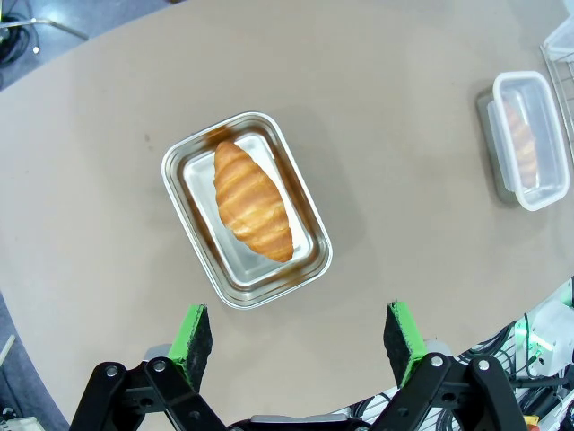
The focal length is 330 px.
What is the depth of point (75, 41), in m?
1.056
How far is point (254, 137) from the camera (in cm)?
36.5
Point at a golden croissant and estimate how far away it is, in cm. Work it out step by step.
Location: (249, 202)
Endpoints: (231, 142), (265, 256)
Span in pixels = √((265 − 231)² + (256 − 142)²) = 119 px
True span ≈ 13.0 cm
Depth = focal length × true span ÷ span in pixels = 330 × 13.0 ÷ 119 = 36.1 cm
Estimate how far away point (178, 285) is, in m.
0.371
